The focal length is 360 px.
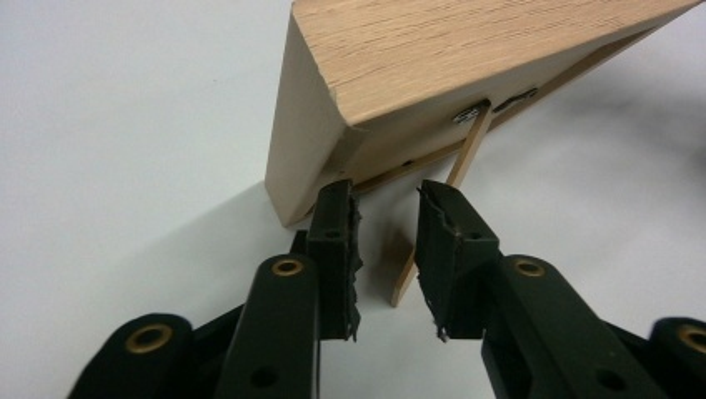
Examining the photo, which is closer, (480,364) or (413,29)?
(413,29)

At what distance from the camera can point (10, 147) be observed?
0.189m

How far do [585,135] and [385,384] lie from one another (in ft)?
0.639

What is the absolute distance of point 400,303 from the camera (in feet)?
0.523

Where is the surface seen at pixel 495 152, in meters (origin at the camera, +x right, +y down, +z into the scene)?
(0.084, -0.028, 0.213)

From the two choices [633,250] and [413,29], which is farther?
[633,250]

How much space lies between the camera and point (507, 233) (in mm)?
183

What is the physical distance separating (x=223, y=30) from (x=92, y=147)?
0.122m

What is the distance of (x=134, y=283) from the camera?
156 millimetres

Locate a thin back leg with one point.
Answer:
(472, 145)

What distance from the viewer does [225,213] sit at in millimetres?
178

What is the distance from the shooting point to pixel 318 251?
0.251 feet

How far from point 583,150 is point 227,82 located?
225 millimetres

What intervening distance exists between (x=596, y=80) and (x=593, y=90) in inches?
0.52

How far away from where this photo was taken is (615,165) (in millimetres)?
214

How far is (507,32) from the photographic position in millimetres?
82

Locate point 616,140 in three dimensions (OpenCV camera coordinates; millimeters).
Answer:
(166, -38, 226)

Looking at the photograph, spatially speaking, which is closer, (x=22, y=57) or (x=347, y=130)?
(x=347, y=130)
